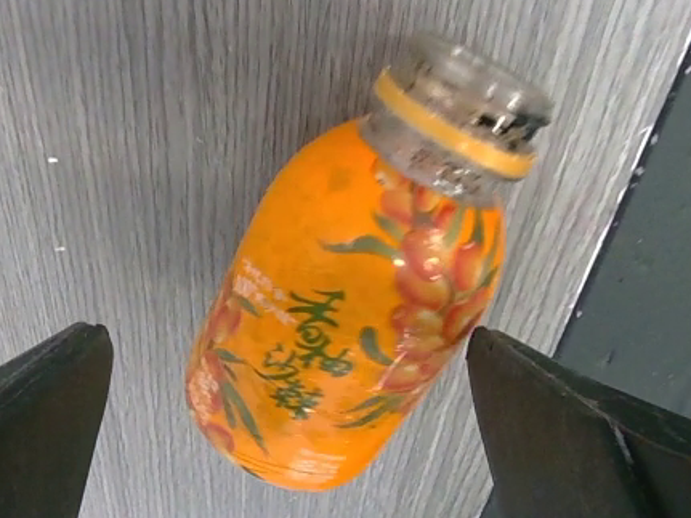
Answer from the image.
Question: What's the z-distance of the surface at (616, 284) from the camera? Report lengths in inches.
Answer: 8.0 inches.

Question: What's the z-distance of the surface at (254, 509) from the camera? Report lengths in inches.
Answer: 11.5 inches.

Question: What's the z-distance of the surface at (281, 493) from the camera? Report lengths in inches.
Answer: 11.1 inches.

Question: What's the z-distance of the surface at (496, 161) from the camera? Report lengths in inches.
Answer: 5.0 inches.

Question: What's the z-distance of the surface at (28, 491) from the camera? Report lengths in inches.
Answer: 4.0 inches.

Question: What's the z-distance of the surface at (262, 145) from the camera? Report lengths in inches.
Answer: 7.3 inches.

